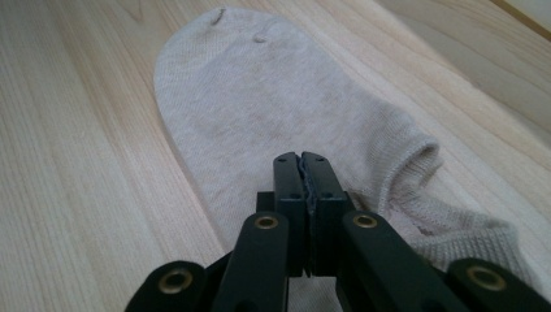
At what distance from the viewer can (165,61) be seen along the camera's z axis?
143mm

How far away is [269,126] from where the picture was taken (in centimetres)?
11.3

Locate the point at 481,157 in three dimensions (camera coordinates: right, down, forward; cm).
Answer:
(8.3, 0.1, 11.3)

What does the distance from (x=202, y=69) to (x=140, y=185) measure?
62mm

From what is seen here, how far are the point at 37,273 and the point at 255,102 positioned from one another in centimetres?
11.3

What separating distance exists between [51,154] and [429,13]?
0.196 meters

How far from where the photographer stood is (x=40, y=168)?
0.427ft

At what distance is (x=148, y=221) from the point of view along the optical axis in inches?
4.59

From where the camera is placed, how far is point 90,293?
10.9 cm

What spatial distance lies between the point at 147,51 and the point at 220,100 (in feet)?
0.177

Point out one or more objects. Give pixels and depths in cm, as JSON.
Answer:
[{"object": "sock", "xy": [260, 103], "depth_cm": 12.2}]

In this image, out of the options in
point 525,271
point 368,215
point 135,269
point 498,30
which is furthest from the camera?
point 498,30

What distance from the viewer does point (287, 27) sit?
14.2 cm

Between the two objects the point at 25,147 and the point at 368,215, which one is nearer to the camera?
the point at 368,215

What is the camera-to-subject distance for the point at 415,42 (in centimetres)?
13.5

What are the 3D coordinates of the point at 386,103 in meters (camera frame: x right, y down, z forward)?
(0.048, -0.023, 0.121)

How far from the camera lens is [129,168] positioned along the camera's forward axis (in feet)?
0.413

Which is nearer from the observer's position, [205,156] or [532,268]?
[532,268]
